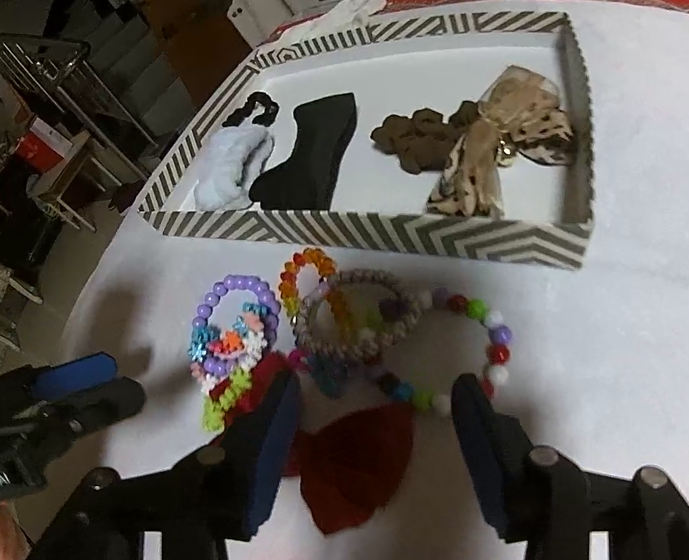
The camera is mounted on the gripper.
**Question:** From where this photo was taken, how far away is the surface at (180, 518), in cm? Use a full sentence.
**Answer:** The estimated depth of the surface at (180, 518) from the camera is 5.7 cm.

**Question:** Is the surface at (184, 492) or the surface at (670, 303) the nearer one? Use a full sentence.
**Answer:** Comparing the surface at (184, 492) with the surface at (670, 303), the nearer to the camera is the surface at (184, 492).

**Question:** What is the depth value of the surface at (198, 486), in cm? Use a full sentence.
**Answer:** The range from the camera to the surface at (198, 486) is 6.6 cm.

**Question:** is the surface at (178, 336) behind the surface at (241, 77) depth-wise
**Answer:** no

